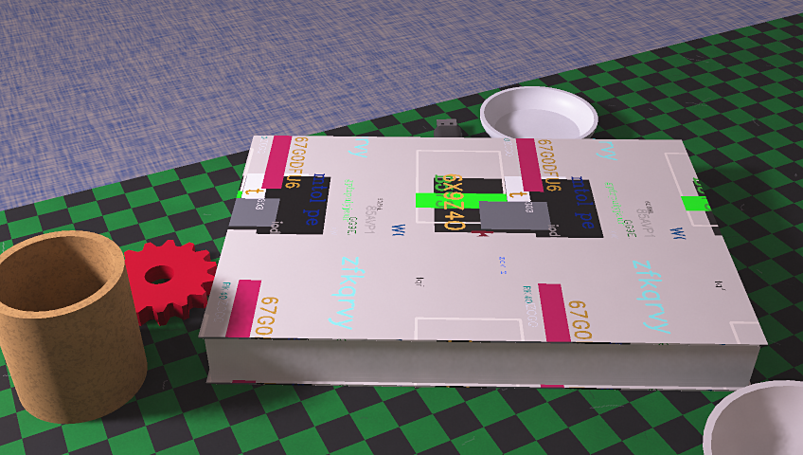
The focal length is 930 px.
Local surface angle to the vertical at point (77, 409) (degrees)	0°
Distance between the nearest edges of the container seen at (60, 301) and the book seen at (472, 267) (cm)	2.7 centimetres
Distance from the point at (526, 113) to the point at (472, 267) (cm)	18.7 centimetres
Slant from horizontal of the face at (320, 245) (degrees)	0°
